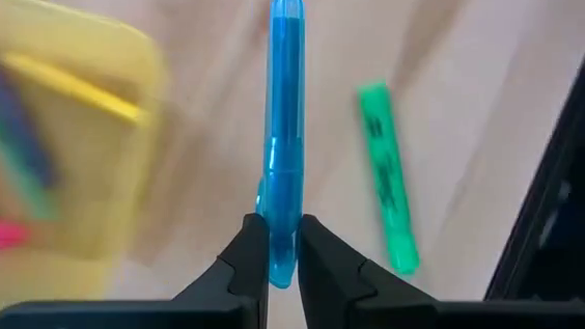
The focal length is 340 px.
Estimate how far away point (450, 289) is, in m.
0.229
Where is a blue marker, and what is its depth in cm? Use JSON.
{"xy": [281, 183], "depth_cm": 9.8}
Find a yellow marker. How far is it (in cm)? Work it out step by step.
Location: (64, 83)
Opposite edges: (0, 53), (148, 122)
Apparent size = sqrt((148 - 0)^2 + (122 - 53)^2) = 163 px
Physical size ≈ 8.9 cm
Distance from the camera = focal length * physical size / apparent size = 340 * 8.9 / 163 = 18.6 cm
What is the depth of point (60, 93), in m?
0.191
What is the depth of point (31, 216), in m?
0.191
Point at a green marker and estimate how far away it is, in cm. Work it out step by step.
Location: (373, 93)
Opposite edges: (372, 85), (405, 274)
Apparent size = sqrt((405 - 372)^2 + (274 - 85)^2) = 192 px
Physical size ≈ 12.3 cm
Distance from the camera = focal length * physical size / apparent size = 340 * 12.3 / 192 = 21.8 cm
